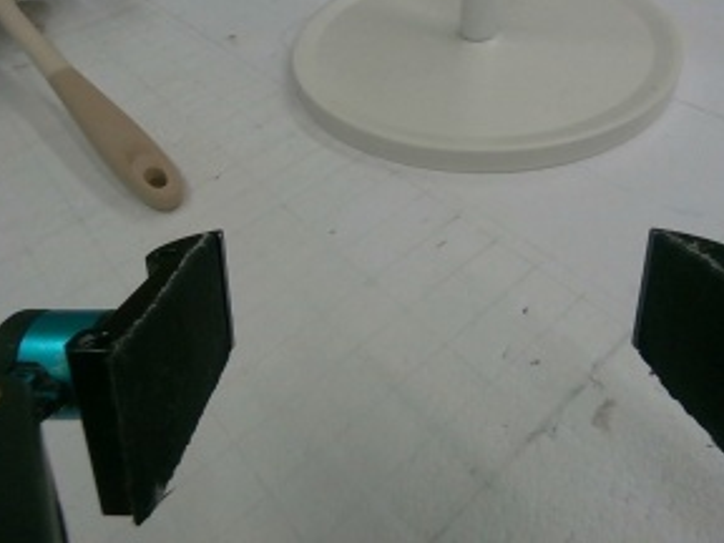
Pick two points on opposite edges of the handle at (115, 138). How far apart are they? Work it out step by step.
Actual size ≈ 2.1 cm
Endpoints: (102, 152), (134, 120)
Apparent size = √((134 − 102)² + (152 − 120)²) = 45 px
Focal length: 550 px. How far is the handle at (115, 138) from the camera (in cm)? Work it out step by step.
Distance from the camera = focal length × actual size ÷ apparent size = 550 × 2.1 ÷ 45 = 25.7 cm
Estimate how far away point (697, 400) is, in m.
0.089
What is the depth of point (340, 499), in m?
0.152
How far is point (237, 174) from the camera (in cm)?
25.4
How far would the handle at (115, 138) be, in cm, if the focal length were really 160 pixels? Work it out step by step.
Distance from the camera = focal length × actual size ÷ apparent size = 160 × 2.1 ÷ 45 = 7.5 cm
